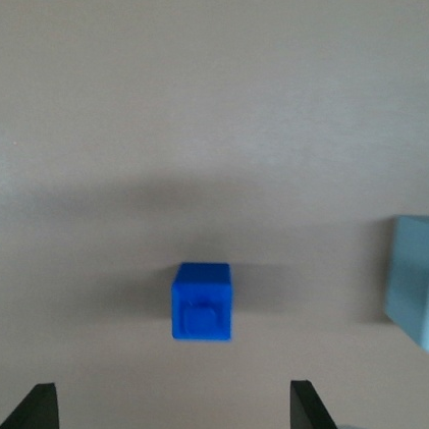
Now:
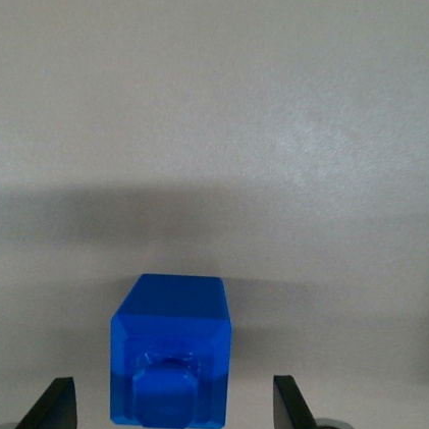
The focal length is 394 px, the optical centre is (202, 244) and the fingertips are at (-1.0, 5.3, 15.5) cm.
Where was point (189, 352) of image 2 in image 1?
[212, 300]
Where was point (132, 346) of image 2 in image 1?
[183, 299]
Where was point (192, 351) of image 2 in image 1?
[213, 300]
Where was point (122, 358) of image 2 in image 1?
[178, 303]
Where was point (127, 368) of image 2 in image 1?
[181, 308]
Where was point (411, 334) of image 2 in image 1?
[342, 293]
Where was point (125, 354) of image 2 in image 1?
[179, 302]
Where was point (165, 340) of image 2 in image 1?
[199, 294]
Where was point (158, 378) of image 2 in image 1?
[196, 312]
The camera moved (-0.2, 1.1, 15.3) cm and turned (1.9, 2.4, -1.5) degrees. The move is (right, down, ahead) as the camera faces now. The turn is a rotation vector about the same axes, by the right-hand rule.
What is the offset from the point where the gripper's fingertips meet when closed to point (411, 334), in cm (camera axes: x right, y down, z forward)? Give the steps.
Match in image 1: (342, 293)
Lens distortion: small
Without the rotation = (342, 293) rotated by (-1.9, -2.4, 1.5) degrees = (323, 309)
Shift in x = 323 − 411 = -88 px
Pixels from centre = 323 − 202 = 121 px
Depth = (focal length × move right − pixels from centre × move ahead) ÷ shift = (394 × (-0.2) − 121 × 15.3) ÷ (-88) = (-78.8 − 1851.3) ÷ (-88) = -1930.1 ÷ (-88) = 21.9 cm
Right of the camera = (x − centre x) × depth ÷ focal length = (411 − 202) × 21.9 ÷ 394 = 11.6 cm
Down from the camera = (y − centre y) × depth ÷ focal length = (334 − 244) × 21.9 ÷ 394 = 5.0 cm
Offset = (right, down, depth) − fingertips = (11.6, 5.0, 21.9) − (-1.0, 5.3, 15.5) = (12.6, -0.3, 6.4) cm
Between the fingers? no
